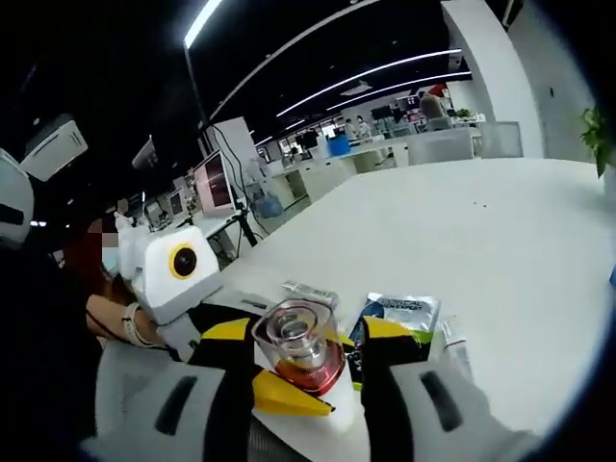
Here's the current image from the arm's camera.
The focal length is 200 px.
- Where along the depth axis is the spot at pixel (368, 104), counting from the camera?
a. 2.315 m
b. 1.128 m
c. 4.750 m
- c. 4.750 m
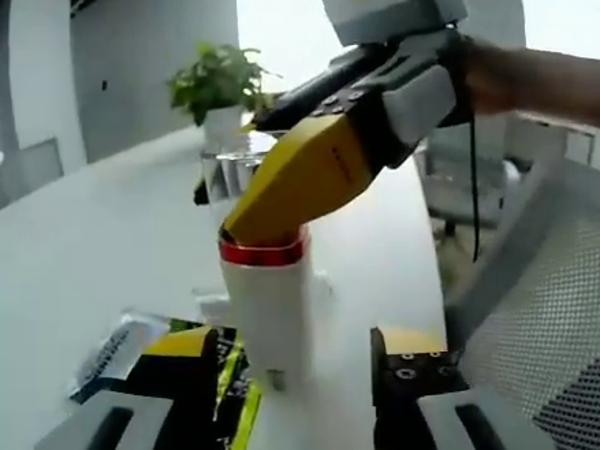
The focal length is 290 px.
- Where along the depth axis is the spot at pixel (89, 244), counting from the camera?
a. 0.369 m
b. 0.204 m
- a. 0.369 m
